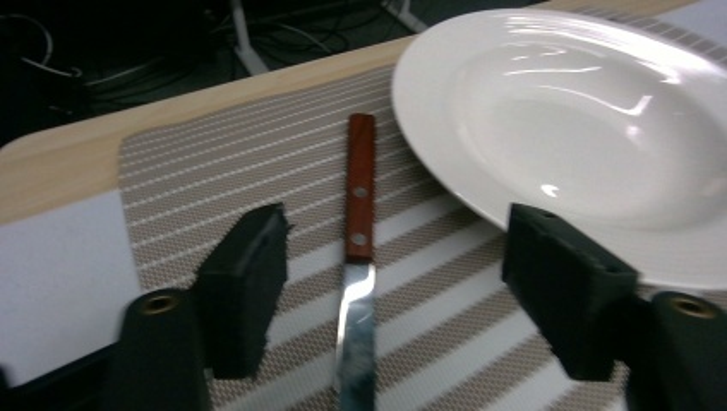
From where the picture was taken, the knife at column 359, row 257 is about 0.17m away.
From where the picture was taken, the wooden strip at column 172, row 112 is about 0.26m away.
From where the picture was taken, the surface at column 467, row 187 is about 0.16m away.
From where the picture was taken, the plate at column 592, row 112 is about 0.24m away.
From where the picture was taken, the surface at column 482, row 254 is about 0.18m away.
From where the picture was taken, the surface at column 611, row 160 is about 0.22m away.
